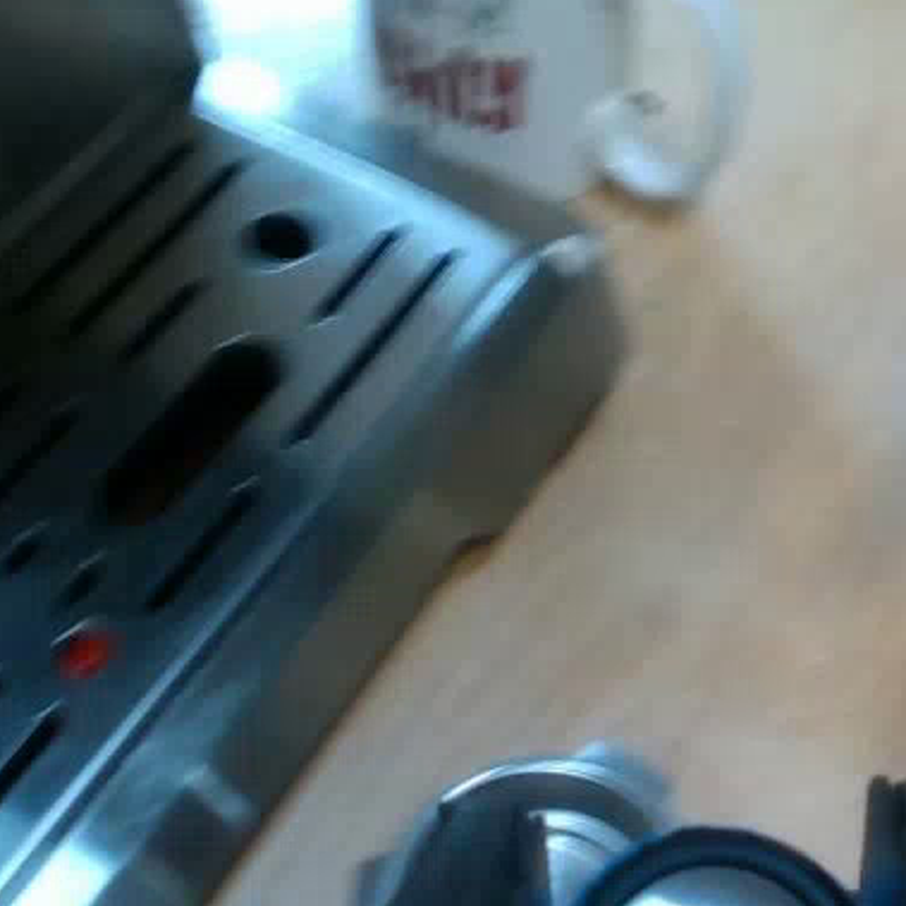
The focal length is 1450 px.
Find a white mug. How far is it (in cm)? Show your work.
Pixel: (503, 65)
Edges: (388, 86), (744, 86)
Size in pixels = 744 - 388 = 356 px
Physical size ≈ 10.2 cm
Distance from the camera = focal length * physical size / size in pixels = 1450 * 10.2 / 356 = 41.5 cm
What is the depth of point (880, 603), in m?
0.37
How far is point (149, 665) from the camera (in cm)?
29.4
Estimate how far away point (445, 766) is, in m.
0.34
